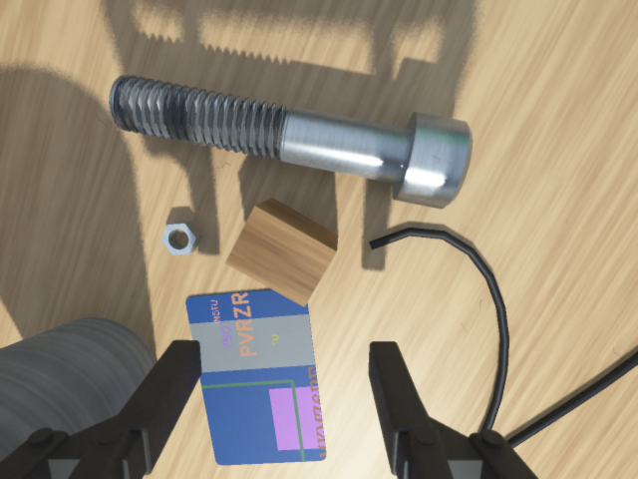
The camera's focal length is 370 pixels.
I'd like the distance from the camera to the cup at (69, 378).
Answer:
The range from the camera to the cup at (69, 378) is 12.5 cm.
Depth reading at the block at (283, 250)?
Answer:
The depth at the block at (283, 250) is 12.5 cm.
Estimate the real-world distance between the cup at (69, 378) and the block at (283, 250).
Answer:
The distance separating the cup at (69, 378) and the block at (283, 250) is roughly 8.4 cm.
